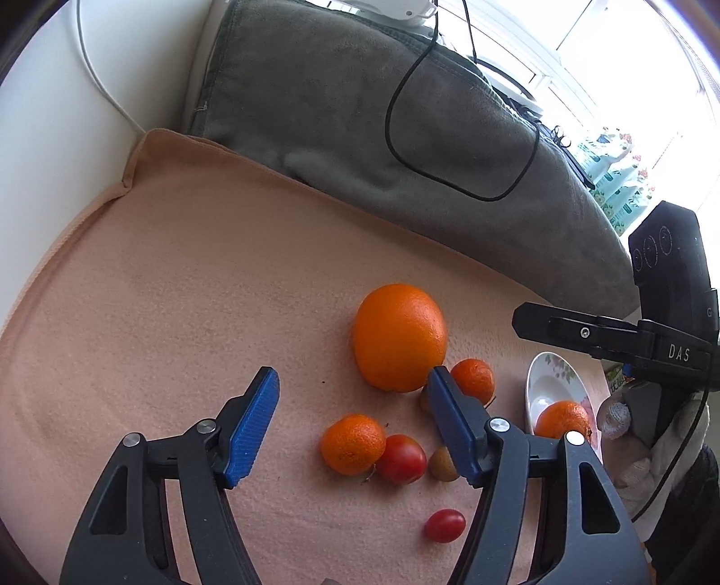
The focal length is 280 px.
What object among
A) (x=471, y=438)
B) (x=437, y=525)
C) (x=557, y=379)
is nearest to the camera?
(x=471, y=438)

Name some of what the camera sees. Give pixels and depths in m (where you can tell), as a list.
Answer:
- peach cloth (180, 315): 0.149 m
- large orange (399, 338): 0.160 m
- black cable (447, 183)
- grey cushion (360, 104): 0.204 m
- floral bowl (542, 383): 0.253 m
- mandarin (562, 420): 0.173 m

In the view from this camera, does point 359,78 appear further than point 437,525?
Yes

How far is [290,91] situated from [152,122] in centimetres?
13.8

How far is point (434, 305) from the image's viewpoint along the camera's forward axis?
0.180 m

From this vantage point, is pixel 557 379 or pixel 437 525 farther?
pixel 557 379

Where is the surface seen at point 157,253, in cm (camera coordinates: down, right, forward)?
(-3.2, -14.4, 16.3)

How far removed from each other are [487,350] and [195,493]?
278mm

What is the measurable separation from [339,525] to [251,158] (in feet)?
1.034

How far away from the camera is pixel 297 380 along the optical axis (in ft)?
0.531

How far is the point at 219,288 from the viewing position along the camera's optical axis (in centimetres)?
17.3

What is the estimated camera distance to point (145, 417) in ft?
0.344

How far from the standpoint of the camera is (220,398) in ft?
0.437

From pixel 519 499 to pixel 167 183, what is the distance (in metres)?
0.305

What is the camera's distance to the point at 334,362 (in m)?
0.182

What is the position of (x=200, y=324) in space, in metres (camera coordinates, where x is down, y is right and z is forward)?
(0.017, -0.096, 0.153)

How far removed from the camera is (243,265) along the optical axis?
192 millimetres

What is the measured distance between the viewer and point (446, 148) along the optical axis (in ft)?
0.733
